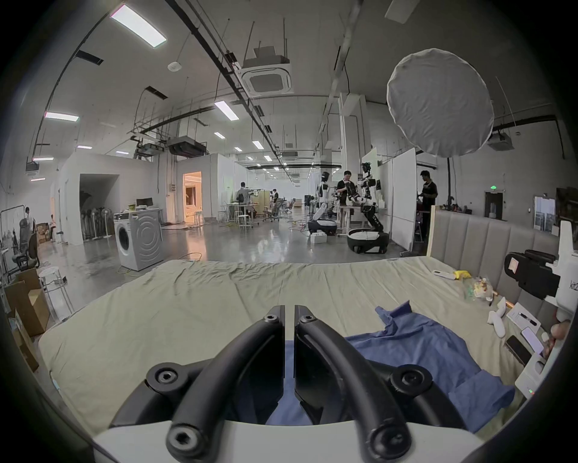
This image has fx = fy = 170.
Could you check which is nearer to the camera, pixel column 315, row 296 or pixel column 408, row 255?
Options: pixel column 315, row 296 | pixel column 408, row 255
pixel column 315, row 296
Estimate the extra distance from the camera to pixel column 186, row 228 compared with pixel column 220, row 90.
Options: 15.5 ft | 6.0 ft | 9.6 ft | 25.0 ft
6.0 ft
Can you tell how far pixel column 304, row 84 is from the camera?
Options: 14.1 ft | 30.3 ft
14.1 ft
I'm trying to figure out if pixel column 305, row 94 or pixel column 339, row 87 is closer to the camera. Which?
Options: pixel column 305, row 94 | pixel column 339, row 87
pixel column 339, row 87
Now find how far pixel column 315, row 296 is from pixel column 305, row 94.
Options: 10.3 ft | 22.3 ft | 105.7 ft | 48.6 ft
22.3 ft
